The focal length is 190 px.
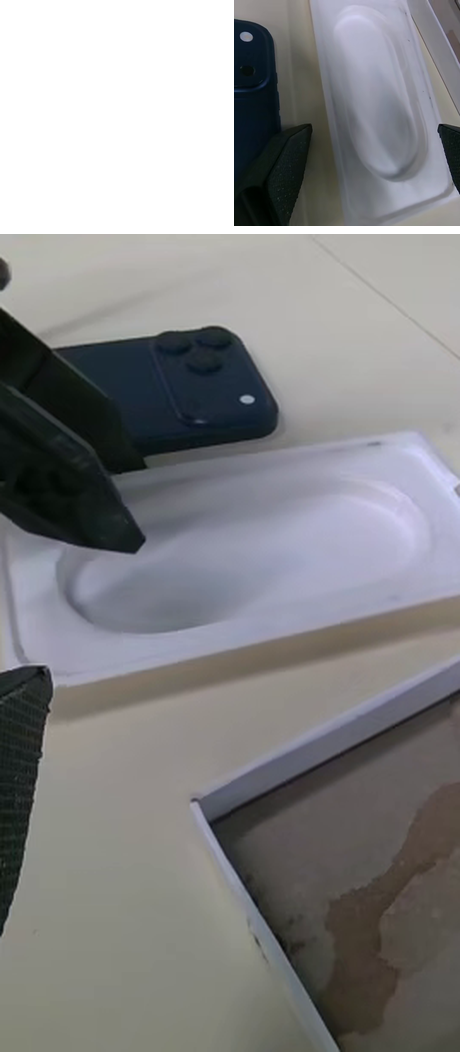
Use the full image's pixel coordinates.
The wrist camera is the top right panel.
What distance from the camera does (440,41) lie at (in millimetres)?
180

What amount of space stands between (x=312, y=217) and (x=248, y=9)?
128 mm

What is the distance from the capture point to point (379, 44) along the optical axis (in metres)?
0.156

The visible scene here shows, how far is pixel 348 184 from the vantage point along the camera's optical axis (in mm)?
103

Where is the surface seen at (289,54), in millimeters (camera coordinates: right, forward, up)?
(-36, 120, 37)

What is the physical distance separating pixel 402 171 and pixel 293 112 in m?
0.080

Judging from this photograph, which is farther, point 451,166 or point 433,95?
point 433,95

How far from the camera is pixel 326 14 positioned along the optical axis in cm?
14.0

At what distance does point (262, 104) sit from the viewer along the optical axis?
0.311 ft

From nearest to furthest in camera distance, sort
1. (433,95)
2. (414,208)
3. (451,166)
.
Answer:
(451,166) → (414,208) → (433,95)

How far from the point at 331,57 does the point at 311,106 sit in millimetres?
40

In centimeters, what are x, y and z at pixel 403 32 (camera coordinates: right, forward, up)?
(5.3, 16.9, 7.5)

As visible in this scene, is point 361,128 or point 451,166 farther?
point 361,128

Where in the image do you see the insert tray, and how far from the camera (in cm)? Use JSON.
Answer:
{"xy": [377, 108], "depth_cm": 13.2}

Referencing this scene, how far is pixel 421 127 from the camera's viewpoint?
0.144m

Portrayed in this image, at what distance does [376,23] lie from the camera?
0.161m

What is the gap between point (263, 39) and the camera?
0.337ft

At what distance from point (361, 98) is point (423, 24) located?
0.123m
